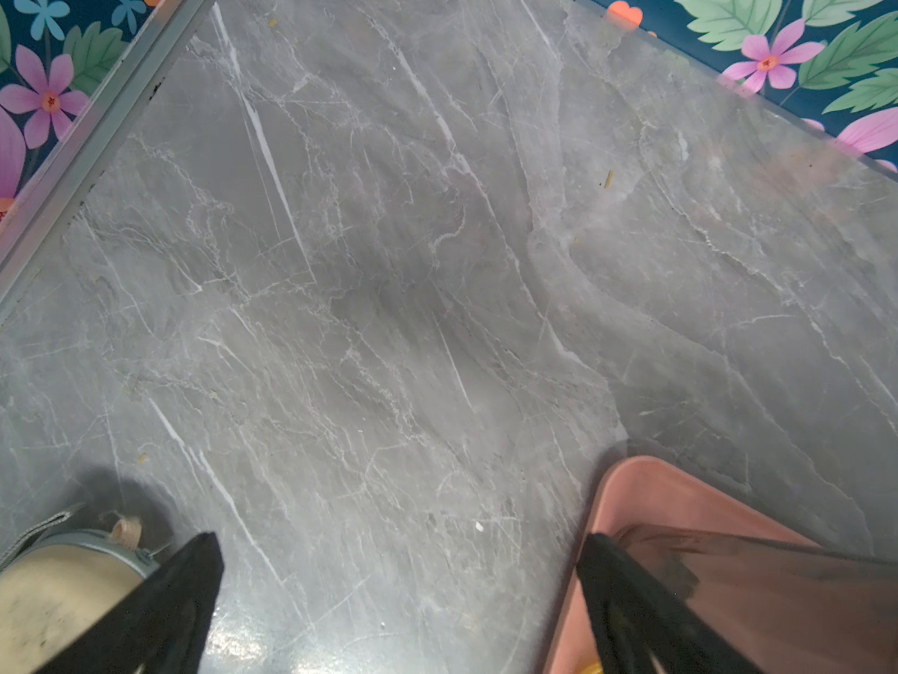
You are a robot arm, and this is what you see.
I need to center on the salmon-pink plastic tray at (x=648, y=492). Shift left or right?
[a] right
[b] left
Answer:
a
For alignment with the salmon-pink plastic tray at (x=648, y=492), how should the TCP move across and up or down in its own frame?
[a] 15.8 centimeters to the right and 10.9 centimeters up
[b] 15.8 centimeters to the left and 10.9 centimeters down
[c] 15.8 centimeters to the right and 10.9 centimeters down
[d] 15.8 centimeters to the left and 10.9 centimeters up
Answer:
c
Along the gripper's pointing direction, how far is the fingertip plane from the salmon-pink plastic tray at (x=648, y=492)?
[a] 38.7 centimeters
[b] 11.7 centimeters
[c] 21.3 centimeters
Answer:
b
